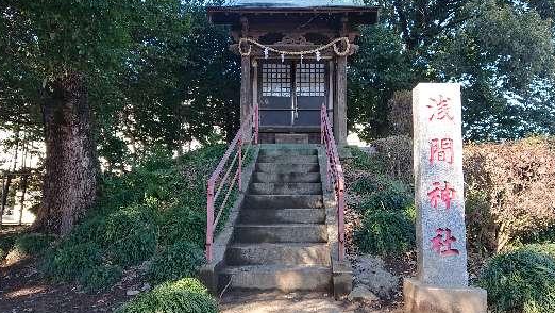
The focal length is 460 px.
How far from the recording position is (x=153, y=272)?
20.2 ft

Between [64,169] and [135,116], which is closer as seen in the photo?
[64,169]

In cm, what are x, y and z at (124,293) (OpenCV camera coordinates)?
(-198, 178, 615)

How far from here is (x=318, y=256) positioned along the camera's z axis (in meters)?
6.32

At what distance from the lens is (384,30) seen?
16.6 meters

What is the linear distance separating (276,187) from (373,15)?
5.97 m

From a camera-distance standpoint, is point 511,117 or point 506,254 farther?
point 511,117

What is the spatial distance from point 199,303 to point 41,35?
4496 millimetres

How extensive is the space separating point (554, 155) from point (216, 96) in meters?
12.7

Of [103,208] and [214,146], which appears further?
[214,146]

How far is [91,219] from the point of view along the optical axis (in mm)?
7971

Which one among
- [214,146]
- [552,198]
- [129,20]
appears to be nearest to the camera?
[552,198]

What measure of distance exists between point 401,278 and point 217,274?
2434mm

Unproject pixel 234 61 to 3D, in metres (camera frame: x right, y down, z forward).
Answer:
(-1.59, -3.52, 17.08)

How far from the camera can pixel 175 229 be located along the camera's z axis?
7.11 meters

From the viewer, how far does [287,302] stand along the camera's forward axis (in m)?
5.44

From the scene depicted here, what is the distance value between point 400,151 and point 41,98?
754 centimetres

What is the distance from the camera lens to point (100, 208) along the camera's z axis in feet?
28.8

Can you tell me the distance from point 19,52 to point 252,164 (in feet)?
13.8

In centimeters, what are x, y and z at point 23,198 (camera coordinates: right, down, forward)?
(-894, 148, 1669)

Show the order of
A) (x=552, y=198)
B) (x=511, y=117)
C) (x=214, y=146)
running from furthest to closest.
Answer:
(x=511, y=117)
(x=214, y=146)
(x=552, y=198)

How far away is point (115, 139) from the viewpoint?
45.8 ft

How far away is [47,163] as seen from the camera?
28.9ft
